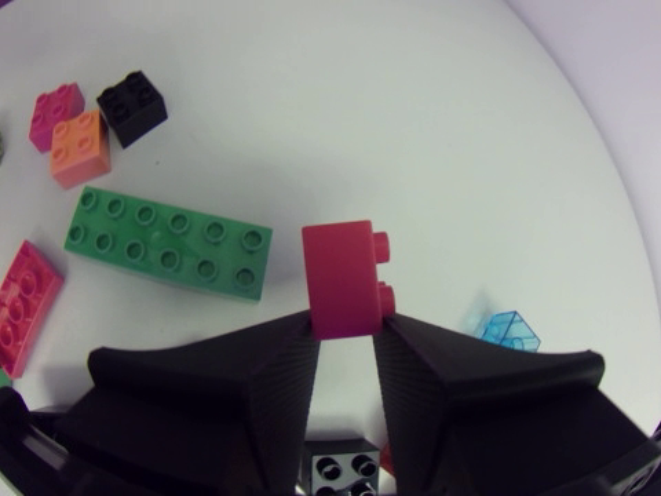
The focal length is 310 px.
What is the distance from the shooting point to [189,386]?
4.6cm

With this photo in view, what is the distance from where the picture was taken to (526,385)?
43mm

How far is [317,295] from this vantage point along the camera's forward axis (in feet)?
0.361

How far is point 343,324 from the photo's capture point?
0.111 m

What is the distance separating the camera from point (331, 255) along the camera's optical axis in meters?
0.110

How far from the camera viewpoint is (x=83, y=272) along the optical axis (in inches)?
5.88

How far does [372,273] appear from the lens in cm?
10.8

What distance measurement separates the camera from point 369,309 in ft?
0.360

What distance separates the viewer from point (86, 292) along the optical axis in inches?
5.83

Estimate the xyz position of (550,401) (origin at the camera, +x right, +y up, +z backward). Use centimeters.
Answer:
(4.1, -3.0, -4.3)

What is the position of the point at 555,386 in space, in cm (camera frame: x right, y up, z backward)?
(4.0, -2.6, -4.2)

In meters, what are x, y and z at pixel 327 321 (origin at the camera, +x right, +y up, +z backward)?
(-0.001, -0.026, -0.111)
